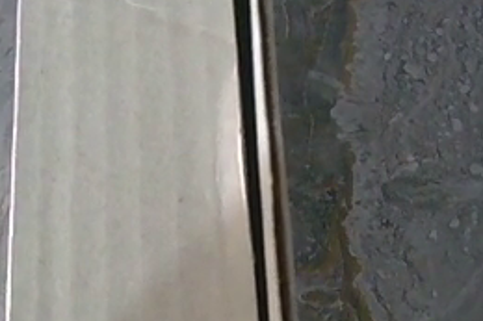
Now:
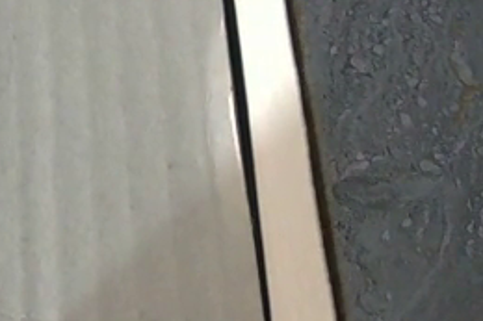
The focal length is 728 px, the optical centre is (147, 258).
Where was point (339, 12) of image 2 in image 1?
[394, 20]
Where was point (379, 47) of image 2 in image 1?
[433, 54]
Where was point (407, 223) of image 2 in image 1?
[455, 224]
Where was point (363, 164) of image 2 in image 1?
[412, 165]
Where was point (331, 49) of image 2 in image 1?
[385, 55]
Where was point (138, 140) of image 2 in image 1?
moved
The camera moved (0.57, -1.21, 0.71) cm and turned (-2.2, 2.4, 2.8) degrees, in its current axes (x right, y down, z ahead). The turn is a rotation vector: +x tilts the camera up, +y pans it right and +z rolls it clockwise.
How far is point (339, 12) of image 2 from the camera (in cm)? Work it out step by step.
Same point in image 1: (394, 20)
Lens distortion: small
Without the rotation = (394, 20) rotated by (2.2, -2.4, -2.8) degrees = (351, -19)
Parallax in y = -19 - 12 = -31 px
Pixels from centre = -19 - 258 = -277 px
Depth = (focal length × move down - pixels from centre × move ahead) / parallax = (728 × (-1.21) - (-277) × 0.71) / (-31) = (-880.88 - (-196.67)) / (-31) = -684.21 / (-31) = 22.1 cm
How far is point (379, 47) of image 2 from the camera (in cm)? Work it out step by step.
Same point in image 1: (433, 54)
Lens distortion: small
Without the rotation = (433, 54) rotated by (2.2, -2.4, -2.8) degrees = (391, 14)
Parallax in y = 14 - 47 = -33 px
Pixels from centre = 14 - 258 = -244 px
Depth = (focal length × move down - pixels from centre × move ahead) / parallax = (728 × (-1.21) - (-244) × 0.71) / (-33) = (-880.88 - (-173.24)) / (-33) = -707.64 / (-33) = 21.4 cm
